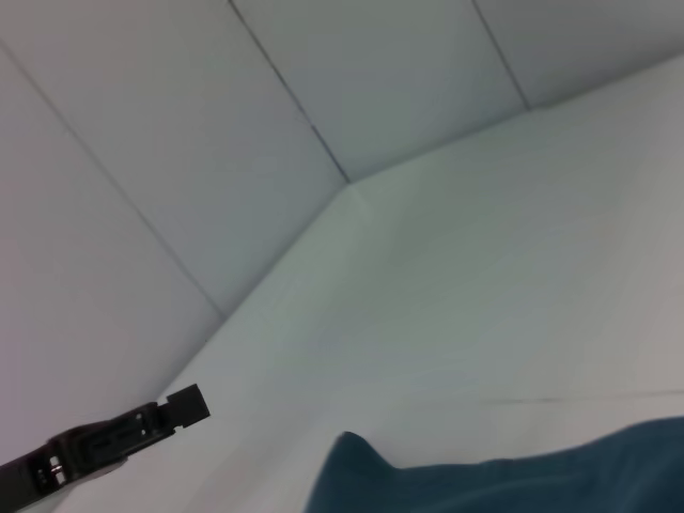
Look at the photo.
- Can you estimate how far the blue shirt near <503, 482> is from the surface at <346, 193>, in meters?
- 0.838 meters
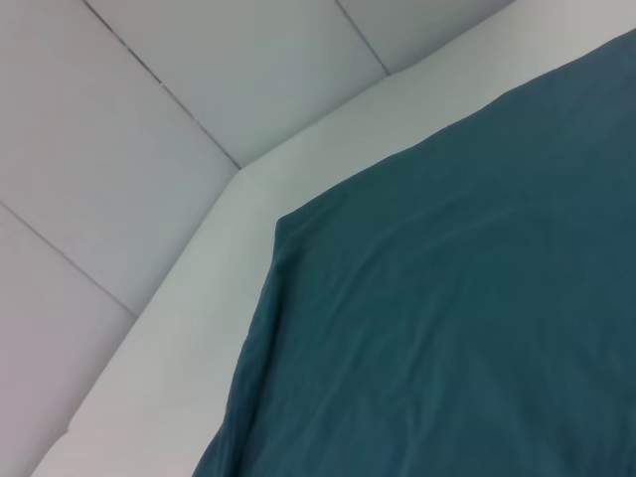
- Can you estimate how far the shirt near <448, 299> is from the surface at <123, 109>, in meters?
- 0.809 meters
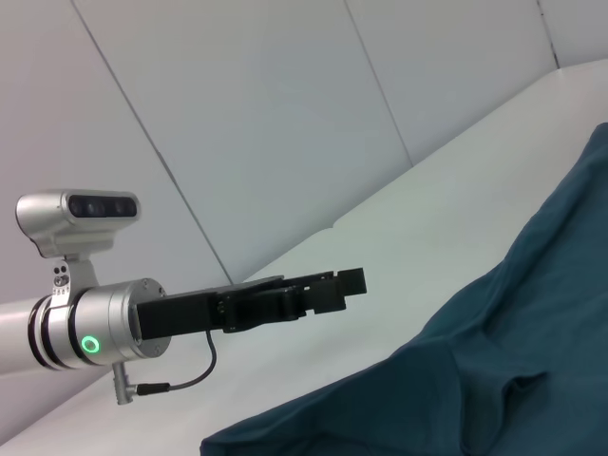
- Can you estimate how far the shirt near <494, 361> is from the surface at <253, 138>, in meters?
- 0.557 meters
